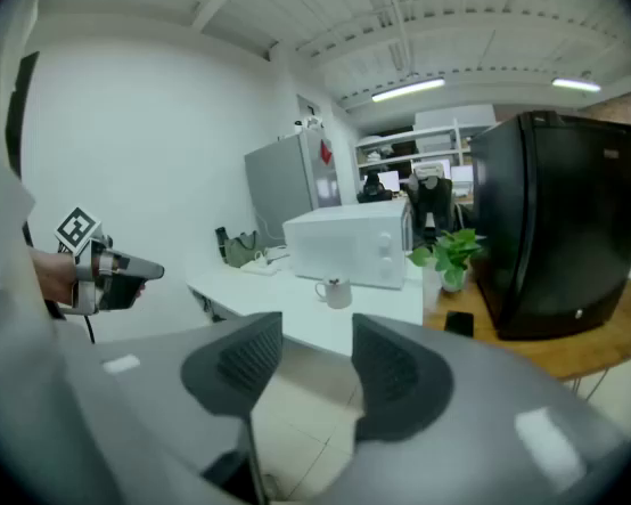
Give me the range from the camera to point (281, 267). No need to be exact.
89 centimetres from the camera.
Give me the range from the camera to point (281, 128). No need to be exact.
146 centimetres from the camera.
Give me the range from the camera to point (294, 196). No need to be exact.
109 centimetres from the camera.
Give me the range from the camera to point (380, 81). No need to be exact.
209 centimetres from the camera.
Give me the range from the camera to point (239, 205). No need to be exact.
121 centimetres from the camera.
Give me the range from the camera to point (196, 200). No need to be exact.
94 centimetres from the camera.
